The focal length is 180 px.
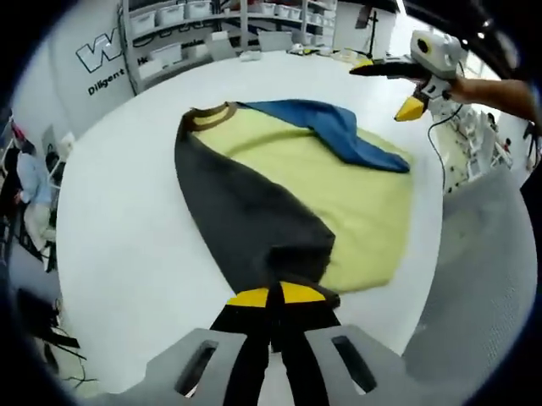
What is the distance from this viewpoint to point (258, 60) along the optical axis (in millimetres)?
771

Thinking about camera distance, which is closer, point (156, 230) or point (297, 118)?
point (156, 230)

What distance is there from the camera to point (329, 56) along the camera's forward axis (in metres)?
1.031

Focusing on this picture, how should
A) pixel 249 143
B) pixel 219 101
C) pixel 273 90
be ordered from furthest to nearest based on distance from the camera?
pixel 273 90, pixel 219 101, pixel 249 143

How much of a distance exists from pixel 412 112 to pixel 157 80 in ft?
8.460

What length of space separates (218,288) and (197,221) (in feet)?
0.246

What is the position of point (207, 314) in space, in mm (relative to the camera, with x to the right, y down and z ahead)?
(-64, 108, 140)

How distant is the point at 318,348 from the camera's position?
0.150ft

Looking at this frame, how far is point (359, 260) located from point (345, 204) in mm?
73

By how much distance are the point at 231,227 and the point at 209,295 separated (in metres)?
0.074

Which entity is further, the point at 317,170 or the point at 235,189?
the point at 317,170

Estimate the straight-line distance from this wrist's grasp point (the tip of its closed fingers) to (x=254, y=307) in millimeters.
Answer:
46

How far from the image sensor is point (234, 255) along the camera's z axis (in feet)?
0.514

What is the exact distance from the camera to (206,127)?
308 millimetres

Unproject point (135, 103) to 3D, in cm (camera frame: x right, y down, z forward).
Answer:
(-59.4, -42.1, 50.4)

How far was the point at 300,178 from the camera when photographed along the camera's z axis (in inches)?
9.21

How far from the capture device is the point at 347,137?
0.252m

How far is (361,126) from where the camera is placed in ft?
1.096

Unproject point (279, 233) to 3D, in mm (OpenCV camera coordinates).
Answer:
(4, 30, 169)

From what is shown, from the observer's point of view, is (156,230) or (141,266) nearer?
(141,266)

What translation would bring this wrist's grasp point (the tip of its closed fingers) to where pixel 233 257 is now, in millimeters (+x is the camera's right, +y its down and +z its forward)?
(-35, 0, 32)

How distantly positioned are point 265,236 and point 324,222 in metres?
0.072

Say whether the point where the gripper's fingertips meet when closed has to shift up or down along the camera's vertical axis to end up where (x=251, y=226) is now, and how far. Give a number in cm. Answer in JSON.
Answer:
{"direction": "up", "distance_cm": 2.7}

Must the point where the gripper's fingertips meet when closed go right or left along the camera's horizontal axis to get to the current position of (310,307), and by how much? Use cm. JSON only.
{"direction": "right", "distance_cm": 2.0}

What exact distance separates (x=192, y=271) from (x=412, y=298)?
251mm

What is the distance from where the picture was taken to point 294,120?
0.319 m

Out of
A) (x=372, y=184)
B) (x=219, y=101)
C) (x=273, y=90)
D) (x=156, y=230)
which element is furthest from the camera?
(x=273, y=90)
